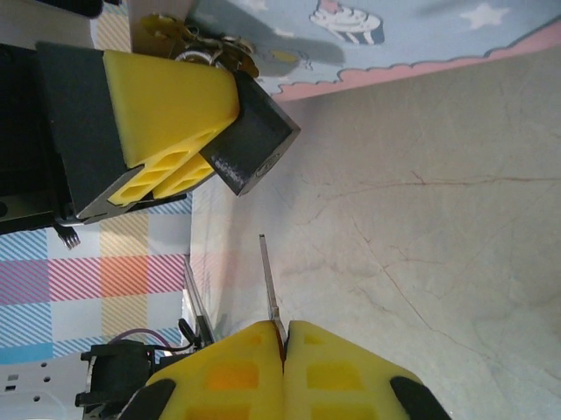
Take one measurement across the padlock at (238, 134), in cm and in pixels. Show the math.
True span: about 3.1 cm
Edges: (209, 164), (273, 100)
Span in pixels = sqrt((273 - 209)^2 + (164 - 100)^2) = 91 px
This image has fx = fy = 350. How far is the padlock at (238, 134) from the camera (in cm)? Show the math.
Distance = focal length * true span / span in pixels = 350 * 3.1 / 91 = 11.9 cm
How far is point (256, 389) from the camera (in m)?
0.061
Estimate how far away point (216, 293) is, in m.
0.437
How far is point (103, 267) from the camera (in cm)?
67.2
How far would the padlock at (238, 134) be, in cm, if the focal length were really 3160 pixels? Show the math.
Distance = focal length * true span / span in pixels = 3160 * 3.1 / 91 = 107.6 cm
